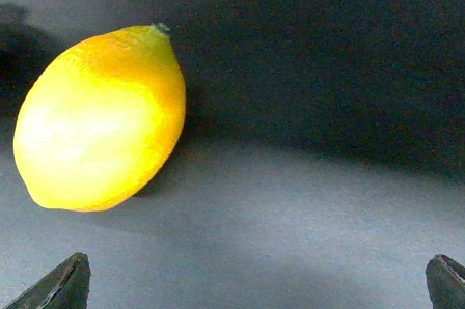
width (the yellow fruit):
7.0 cm.
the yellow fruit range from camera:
14.9 cm.
